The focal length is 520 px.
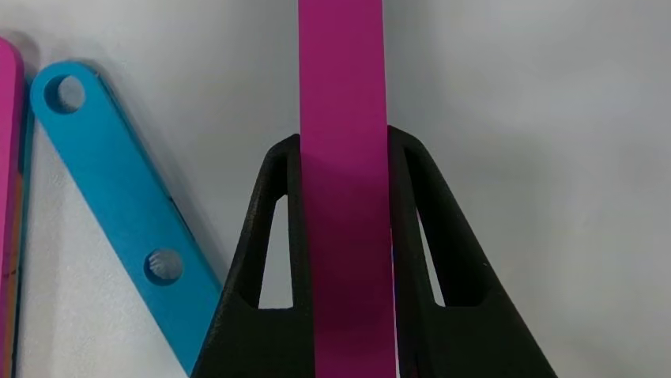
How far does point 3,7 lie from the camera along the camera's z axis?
0.131 meters

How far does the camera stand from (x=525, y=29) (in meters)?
0.149

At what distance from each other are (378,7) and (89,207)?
0.288 feet

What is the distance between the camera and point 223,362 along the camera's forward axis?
0.076m

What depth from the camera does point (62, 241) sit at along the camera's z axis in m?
0.135

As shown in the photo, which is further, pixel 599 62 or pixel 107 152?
pixel 599 62

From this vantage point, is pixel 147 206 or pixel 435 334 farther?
pixel 147 206

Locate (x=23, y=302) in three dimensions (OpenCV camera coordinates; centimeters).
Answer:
(-8.4, 3.1, 13.4)

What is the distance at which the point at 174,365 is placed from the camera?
14.0 cm

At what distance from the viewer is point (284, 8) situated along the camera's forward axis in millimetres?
140

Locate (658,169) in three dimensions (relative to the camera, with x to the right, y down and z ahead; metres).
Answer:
(0.094, -0.006, 0.155)

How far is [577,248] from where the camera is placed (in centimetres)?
15.3

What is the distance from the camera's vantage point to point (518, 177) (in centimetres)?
15.0

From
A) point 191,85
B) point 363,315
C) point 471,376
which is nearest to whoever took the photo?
point 471,376

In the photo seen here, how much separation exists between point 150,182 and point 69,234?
0.028 metres

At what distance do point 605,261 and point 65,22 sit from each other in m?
0.165

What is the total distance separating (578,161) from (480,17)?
0.164 feet
